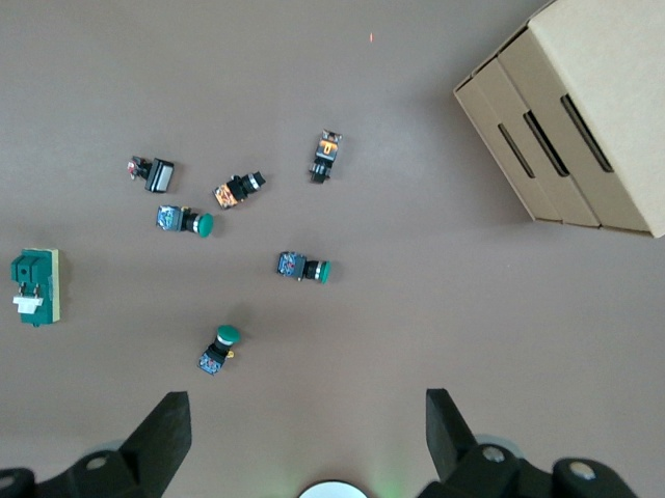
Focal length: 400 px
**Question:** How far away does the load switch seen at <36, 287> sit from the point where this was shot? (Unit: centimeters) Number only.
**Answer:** 62.4

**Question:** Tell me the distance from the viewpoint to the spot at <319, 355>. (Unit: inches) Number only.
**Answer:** 26.6

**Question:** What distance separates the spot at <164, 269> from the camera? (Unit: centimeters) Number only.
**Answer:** 65.6

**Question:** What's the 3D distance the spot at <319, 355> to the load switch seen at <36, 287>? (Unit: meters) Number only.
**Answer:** 0.459

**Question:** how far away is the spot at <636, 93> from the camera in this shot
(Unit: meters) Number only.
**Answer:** 0.370

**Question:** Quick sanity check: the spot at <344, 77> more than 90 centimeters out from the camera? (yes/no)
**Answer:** No

